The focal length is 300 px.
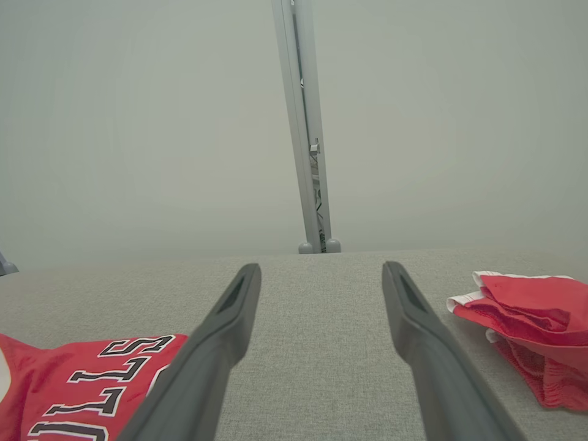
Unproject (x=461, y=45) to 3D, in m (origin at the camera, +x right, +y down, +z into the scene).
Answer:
(0.329, -0.345, 0.589)

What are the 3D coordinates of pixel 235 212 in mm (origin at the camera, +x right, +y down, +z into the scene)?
(-153, -20, 805)

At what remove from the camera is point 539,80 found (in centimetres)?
58.2

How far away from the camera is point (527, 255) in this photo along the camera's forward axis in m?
0.41

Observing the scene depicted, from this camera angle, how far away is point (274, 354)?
295 mm

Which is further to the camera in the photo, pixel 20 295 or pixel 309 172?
pixel 309 172

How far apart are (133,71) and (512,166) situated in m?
0.87

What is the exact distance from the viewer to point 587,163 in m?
0.62

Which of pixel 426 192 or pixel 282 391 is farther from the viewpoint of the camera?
pixel 426 192

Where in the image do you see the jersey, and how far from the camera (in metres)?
[48, 380], 0.265 metres

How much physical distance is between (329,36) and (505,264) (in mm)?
539

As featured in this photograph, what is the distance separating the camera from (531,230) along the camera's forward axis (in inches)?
27.29

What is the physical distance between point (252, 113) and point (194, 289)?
0.44 m

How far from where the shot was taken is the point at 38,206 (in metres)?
0.89

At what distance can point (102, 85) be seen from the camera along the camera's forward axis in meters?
0.74

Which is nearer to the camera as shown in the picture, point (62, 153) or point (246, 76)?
point (246, 76)

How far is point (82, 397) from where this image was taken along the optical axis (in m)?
0.25

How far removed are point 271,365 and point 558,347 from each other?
9.14 inches
